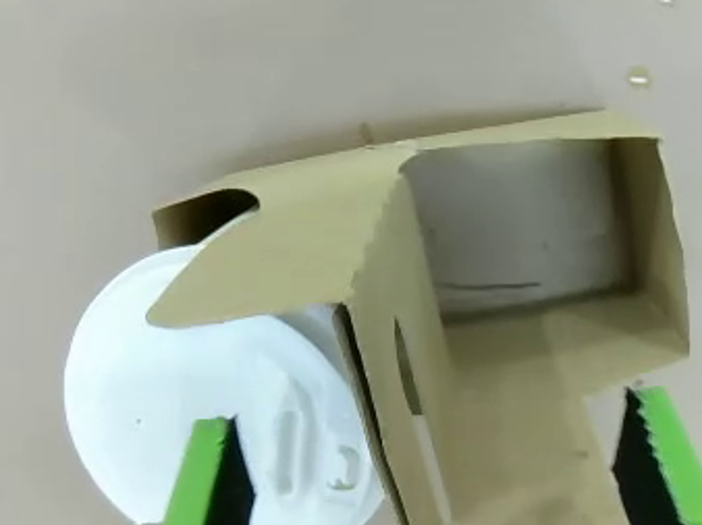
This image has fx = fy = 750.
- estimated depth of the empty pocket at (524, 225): 13.1 inches
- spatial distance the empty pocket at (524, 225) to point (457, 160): 1.7 inches
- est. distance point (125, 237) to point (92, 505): 6.2 inches
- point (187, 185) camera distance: 13.7 inches
